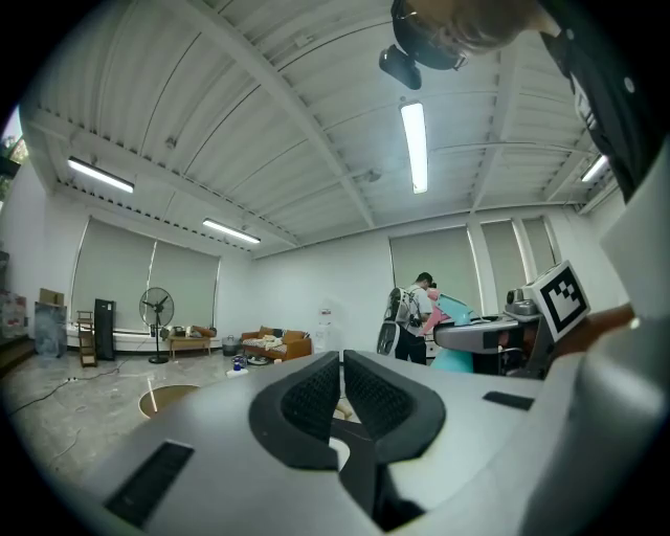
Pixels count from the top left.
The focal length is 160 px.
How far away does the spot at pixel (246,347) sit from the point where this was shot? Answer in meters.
3.128 m
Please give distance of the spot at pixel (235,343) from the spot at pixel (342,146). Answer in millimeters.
4173 mm
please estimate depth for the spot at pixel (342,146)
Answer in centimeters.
147.3 cm
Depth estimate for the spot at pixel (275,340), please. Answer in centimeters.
317.2 cm
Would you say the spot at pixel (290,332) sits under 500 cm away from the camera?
Yes
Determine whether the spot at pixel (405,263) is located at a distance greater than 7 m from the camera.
No
